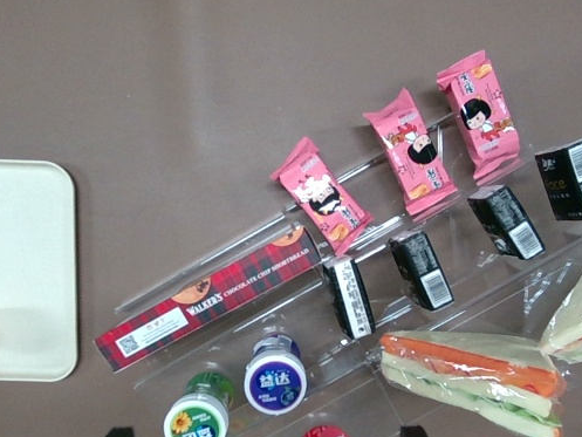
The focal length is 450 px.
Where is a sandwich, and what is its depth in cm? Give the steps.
Position in the image: (494, 375)
Edges: (388, 334), (557, 399)
Size in the image = √((557 - 388)² + (399 - 334)²) = 181 px
Physical size ≈ 13.8 cm
Depth = focal length × physical size / size in the image = 450 × 13.8 / 181 = 34.3 cm
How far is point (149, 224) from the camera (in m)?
0.542
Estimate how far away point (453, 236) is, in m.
0.552
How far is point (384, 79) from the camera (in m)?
0.533
